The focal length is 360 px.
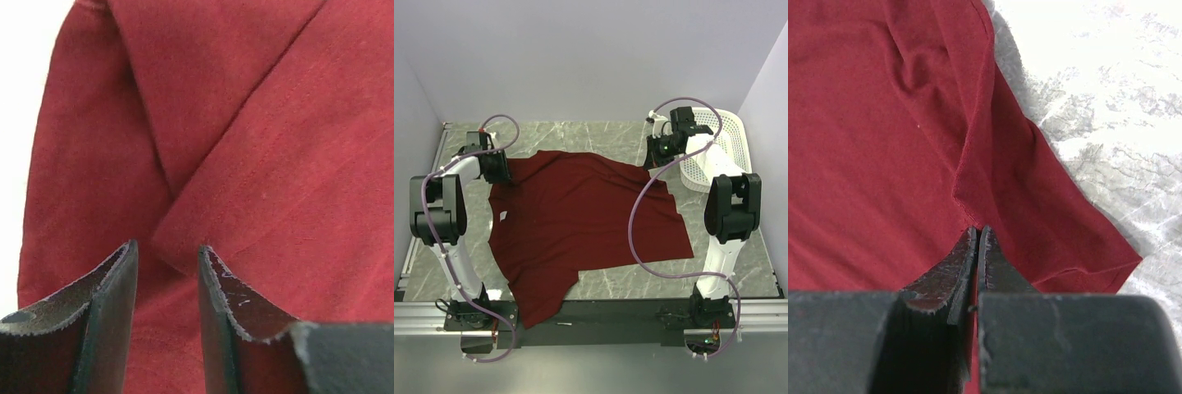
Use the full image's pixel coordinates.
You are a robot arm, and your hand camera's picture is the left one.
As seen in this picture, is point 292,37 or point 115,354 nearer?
point 115,354

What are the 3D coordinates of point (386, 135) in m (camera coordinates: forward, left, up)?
(0.193, -0.098, 0.032)

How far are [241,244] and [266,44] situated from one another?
8.7 centimetres

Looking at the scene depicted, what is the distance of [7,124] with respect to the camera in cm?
13.6

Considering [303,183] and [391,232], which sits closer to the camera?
[303,183]

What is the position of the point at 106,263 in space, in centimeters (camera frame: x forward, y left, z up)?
(11.6, 3.0, -2.2)

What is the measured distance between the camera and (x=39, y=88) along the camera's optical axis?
0.448 feet

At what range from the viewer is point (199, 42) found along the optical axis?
0.142m

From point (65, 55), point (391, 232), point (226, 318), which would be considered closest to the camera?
point (226, 318)

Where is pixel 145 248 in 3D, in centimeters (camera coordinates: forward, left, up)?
(16.1, 2.3, -2.3)

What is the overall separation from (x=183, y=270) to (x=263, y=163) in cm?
6.0

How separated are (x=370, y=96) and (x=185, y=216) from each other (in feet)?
0.317

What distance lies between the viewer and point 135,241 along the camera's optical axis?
14.7 cm

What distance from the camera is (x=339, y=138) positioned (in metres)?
0.165

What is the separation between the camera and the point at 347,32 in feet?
0.510

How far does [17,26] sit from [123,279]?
0.099m

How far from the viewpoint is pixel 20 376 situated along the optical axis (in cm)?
4.6

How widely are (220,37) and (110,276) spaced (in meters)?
0.101

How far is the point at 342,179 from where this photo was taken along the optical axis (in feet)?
0.618

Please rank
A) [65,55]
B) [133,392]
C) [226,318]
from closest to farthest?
[226,318] < [65,55] < [133,392]

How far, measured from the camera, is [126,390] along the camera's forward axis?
0.179 m

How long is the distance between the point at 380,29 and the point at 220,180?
0.306ft

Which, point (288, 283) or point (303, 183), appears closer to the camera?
point (303, 183)
